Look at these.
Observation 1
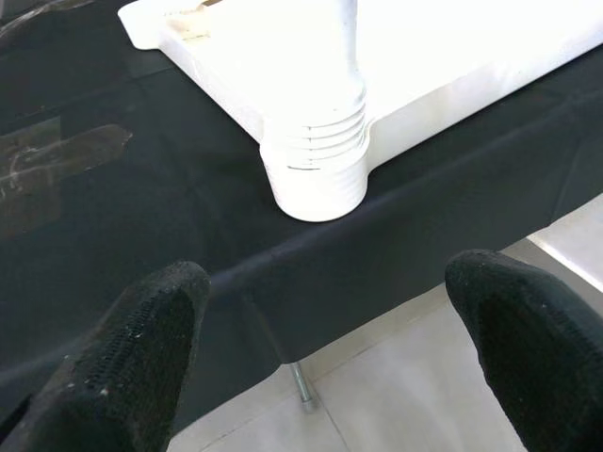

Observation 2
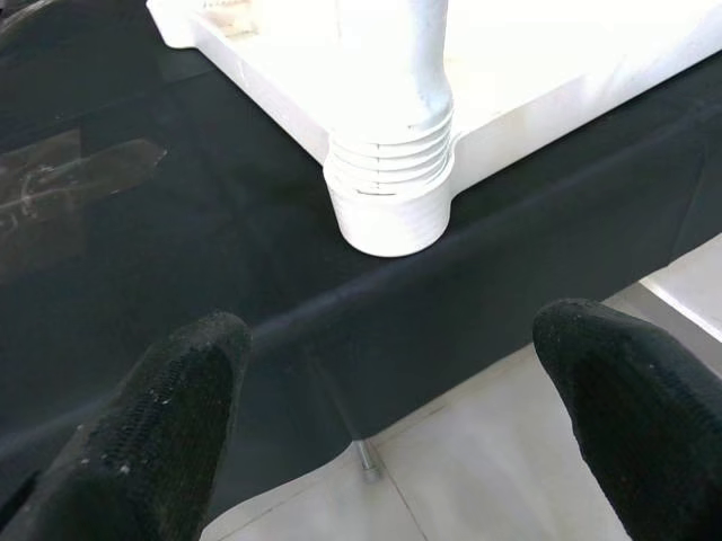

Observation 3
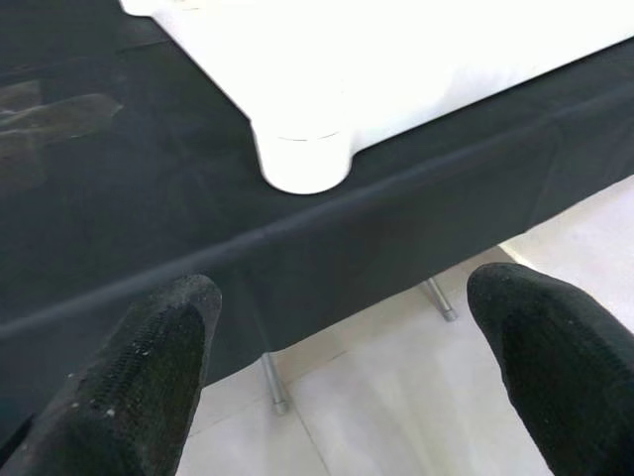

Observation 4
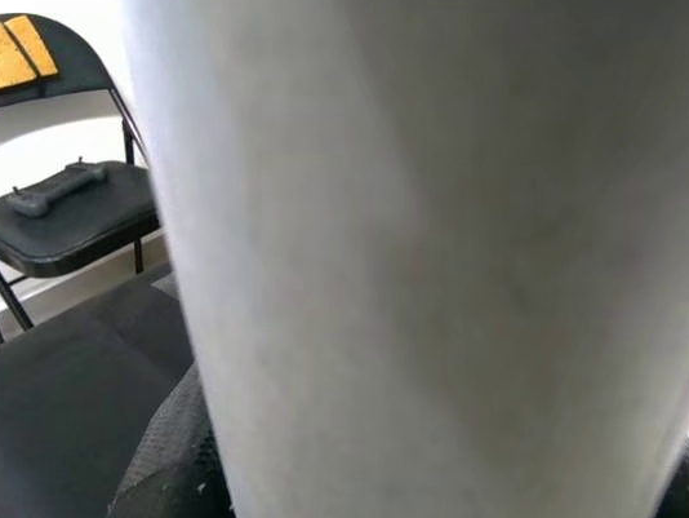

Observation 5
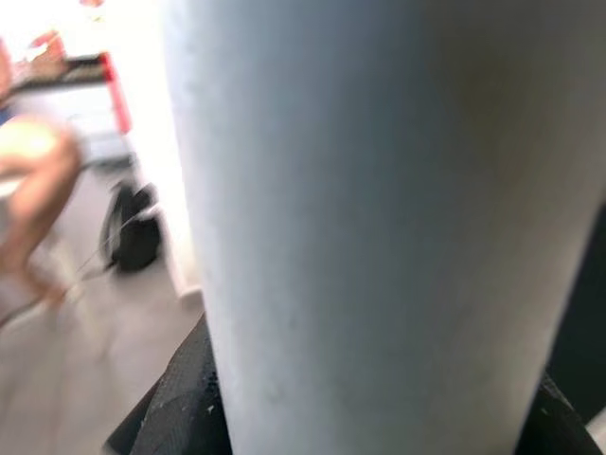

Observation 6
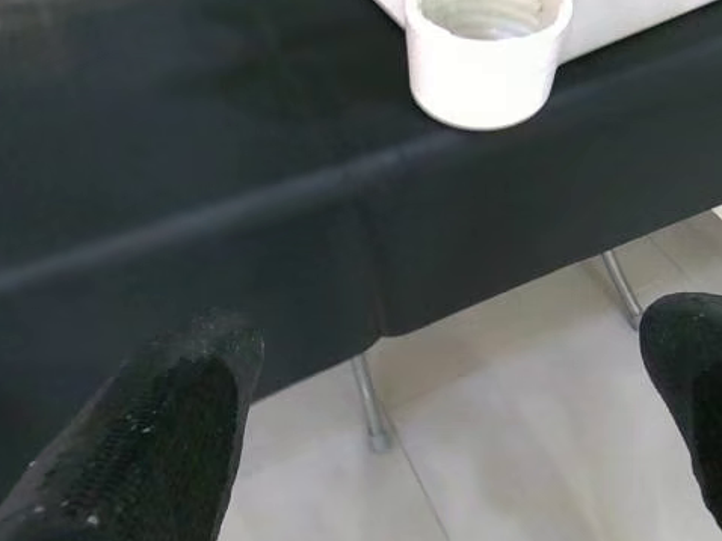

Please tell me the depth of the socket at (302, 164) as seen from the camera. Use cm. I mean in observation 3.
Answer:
23.0
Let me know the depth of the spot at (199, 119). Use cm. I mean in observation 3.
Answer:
30.0
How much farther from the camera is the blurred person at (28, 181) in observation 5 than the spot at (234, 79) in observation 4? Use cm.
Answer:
88.0
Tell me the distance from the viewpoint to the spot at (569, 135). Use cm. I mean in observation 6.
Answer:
31.3
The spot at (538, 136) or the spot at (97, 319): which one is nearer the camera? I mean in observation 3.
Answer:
spot at (97, 319)
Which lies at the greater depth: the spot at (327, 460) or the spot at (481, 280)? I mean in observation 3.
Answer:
spot at (327, 460)
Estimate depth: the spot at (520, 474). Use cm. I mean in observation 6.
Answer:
91.2
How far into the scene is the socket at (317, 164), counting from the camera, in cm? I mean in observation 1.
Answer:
18.4
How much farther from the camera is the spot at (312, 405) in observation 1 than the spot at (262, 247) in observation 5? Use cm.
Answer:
82.3
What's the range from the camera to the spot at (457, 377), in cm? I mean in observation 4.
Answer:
5.3
